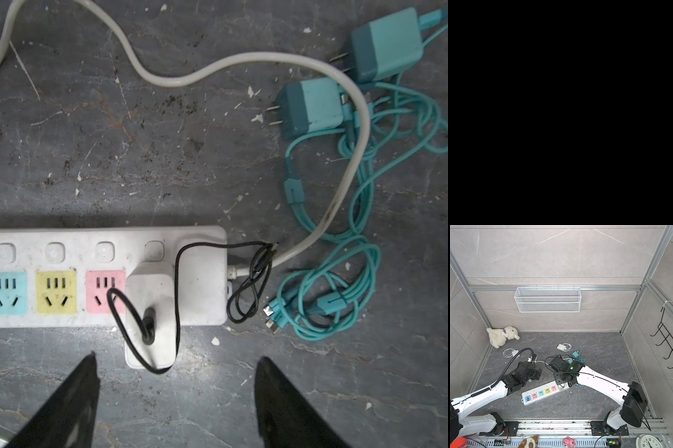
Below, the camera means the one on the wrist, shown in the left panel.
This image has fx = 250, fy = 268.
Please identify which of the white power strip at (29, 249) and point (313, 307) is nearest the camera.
The white power strip at (29, 249).
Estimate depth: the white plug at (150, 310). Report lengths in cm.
14.6 centimeters.
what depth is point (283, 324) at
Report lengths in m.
0.237 meters.
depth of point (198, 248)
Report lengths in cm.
20.9 centimeters.
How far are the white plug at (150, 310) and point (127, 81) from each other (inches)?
7.9 inches.
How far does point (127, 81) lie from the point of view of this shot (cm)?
22.6 centimeters.
